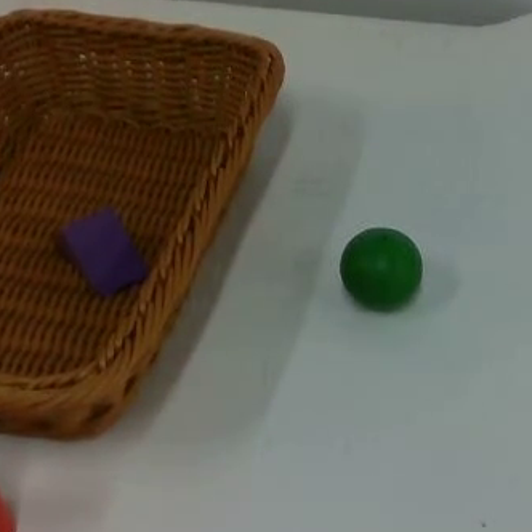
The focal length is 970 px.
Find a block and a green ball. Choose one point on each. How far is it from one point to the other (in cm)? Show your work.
Block: at (106, 253), depth ≈ 51.8 cm
Green ball: at (382, 266), depth ≈ 51.1 cm
Difference in the image plane ≈ 14.6 cm
Depth difference = 51.8 − 51.1 = 0.7 cm
Straight-line distance = √(difference in the image plane² + depth difference²) = √(14.6² + 0.7²) = 14.6 cm
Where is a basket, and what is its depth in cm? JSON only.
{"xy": [237, 140], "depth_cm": 54.8}
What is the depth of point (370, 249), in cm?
51.3
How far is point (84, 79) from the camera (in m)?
0.63
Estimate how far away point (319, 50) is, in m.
0.71
